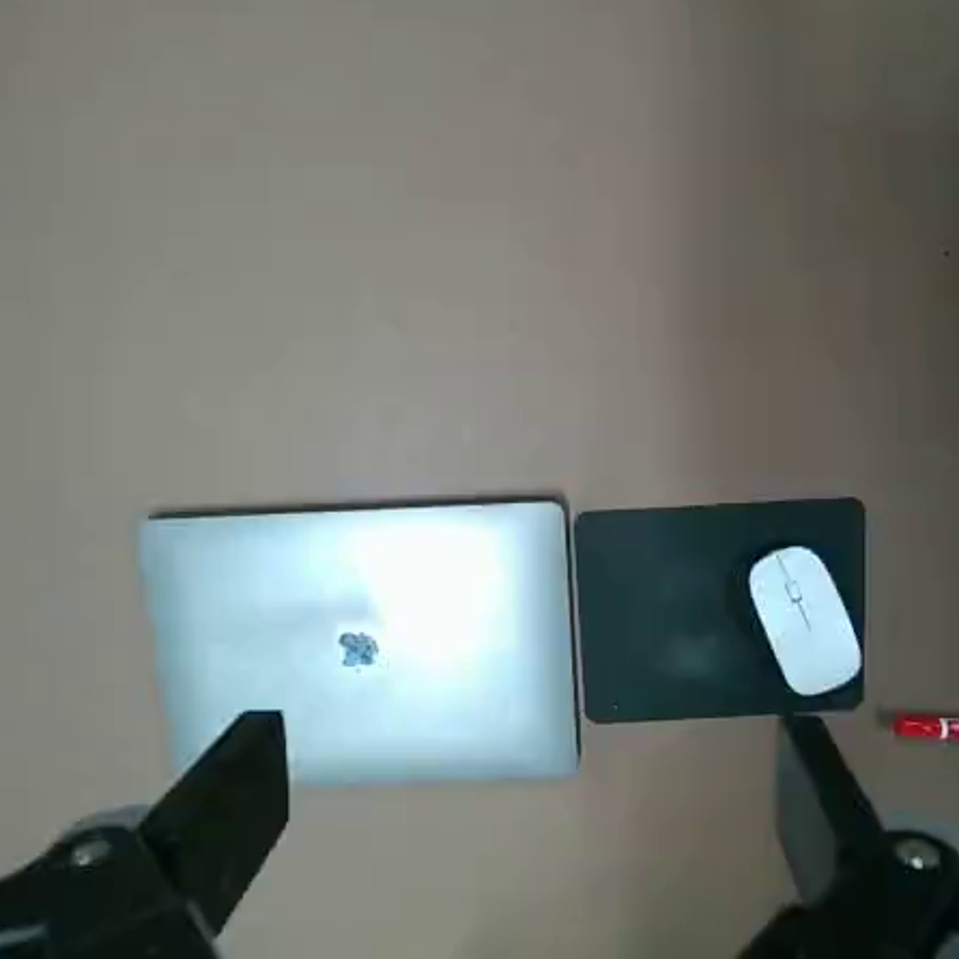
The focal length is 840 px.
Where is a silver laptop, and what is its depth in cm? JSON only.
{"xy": [403, 631], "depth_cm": 60.3}
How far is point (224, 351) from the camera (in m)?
0.577
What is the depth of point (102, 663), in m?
0.617
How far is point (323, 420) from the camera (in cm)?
58.6
